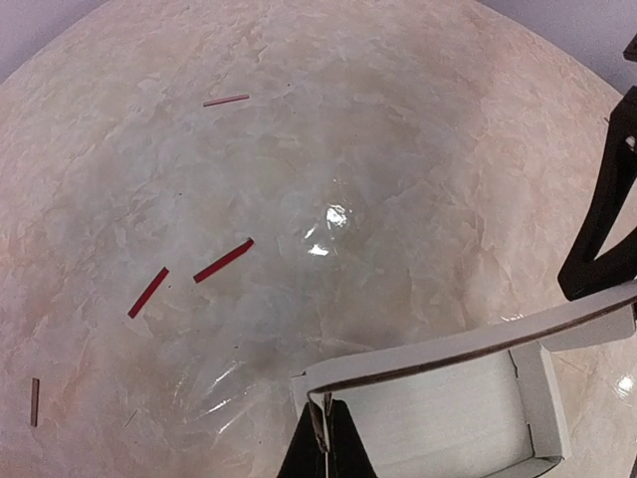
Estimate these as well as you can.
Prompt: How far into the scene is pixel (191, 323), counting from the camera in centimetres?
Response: Around 17.9 centimetres.

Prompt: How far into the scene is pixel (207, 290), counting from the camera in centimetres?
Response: Around 18.8 centimetres.

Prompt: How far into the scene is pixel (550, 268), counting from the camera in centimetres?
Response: Around 21.5 centimetres.

